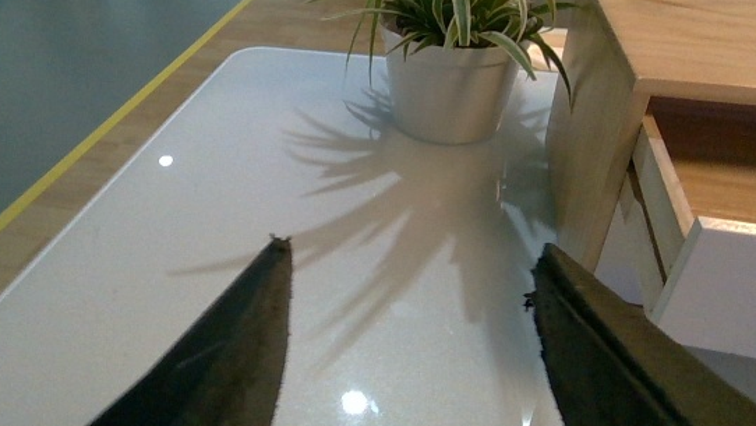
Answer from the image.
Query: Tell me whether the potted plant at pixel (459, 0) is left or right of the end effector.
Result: Hmm, right.
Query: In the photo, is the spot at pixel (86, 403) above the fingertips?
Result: No.
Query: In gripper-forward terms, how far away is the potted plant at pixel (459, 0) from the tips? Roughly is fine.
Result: About 16 in, forward only.
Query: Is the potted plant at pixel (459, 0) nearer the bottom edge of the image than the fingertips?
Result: No.
